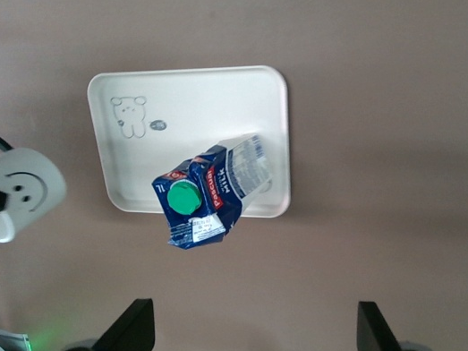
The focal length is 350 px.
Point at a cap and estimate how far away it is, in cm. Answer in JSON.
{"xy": [183, 196], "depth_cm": 34.8}
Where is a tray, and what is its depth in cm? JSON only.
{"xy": [182, 111], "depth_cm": 51.6}
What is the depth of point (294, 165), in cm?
50.9
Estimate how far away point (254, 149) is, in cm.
48.6
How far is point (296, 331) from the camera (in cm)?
60.2
